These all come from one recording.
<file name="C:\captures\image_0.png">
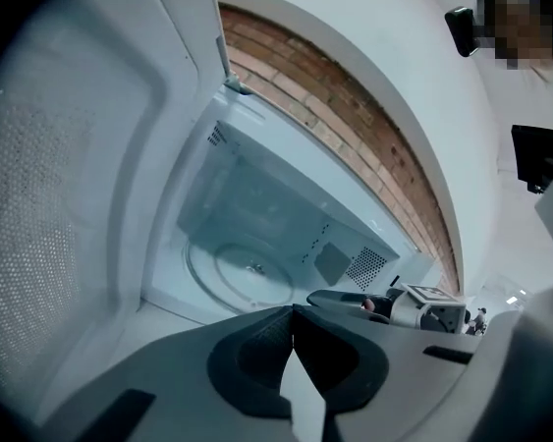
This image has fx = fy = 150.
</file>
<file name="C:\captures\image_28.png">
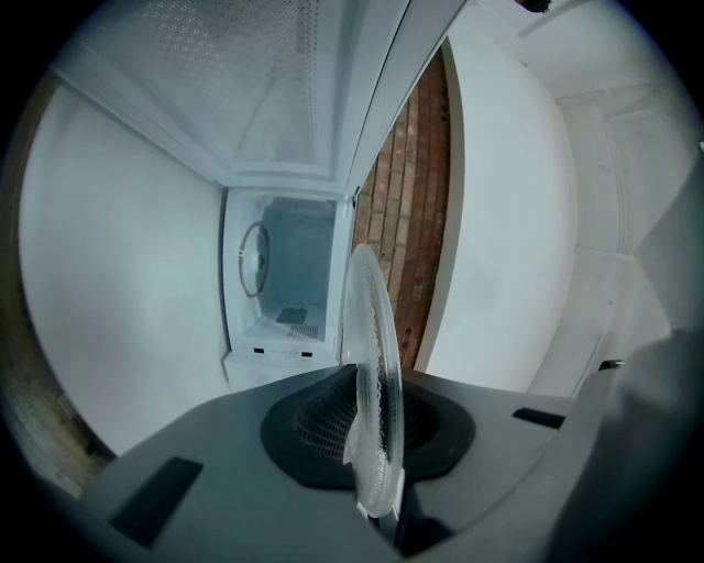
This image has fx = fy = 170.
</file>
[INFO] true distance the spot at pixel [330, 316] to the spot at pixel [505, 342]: 111.2 cm
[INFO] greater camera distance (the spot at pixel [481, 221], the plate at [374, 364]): the spot at pixel [481, 221]
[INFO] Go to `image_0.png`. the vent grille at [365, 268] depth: 22.8 cm
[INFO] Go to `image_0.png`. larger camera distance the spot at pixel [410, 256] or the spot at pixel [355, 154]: the spot at pixel [355, 154]
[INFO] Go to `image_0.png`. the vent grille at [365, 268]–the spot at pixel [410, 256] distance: 7.8 cm
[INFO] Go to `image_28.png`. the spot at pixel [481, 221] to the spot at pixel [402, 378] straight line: 75.3 cm
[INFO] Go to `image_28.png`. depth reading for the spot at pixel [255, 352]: 29.9 cm
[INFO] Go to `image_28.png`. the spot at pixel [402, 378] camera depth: 8.0 cm
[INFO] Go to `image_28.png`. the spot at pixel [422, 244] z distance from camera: 67.9 cm
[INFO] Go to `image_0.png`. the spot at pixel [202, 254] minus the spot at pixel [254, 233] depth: -14.0 cm
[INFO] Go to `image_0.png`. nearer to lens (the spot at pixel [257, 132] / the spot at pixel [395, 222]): the spot at pixel [257, 132]
